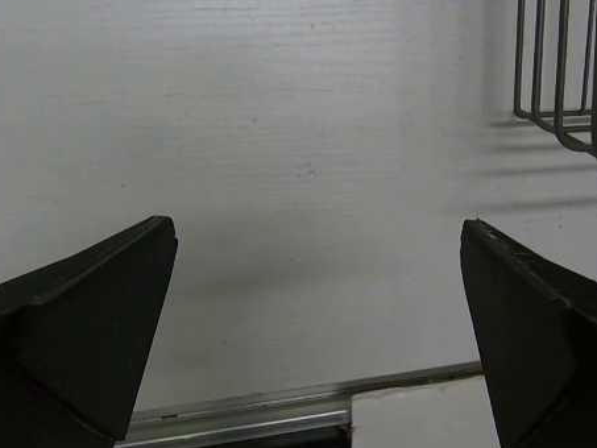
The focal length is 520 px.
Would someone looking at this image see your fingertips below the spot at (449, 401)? no
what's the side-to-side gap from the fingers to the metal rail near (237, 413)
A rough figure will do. left: 5 centimetres
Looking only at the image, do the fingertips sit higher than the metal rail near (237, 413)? yes
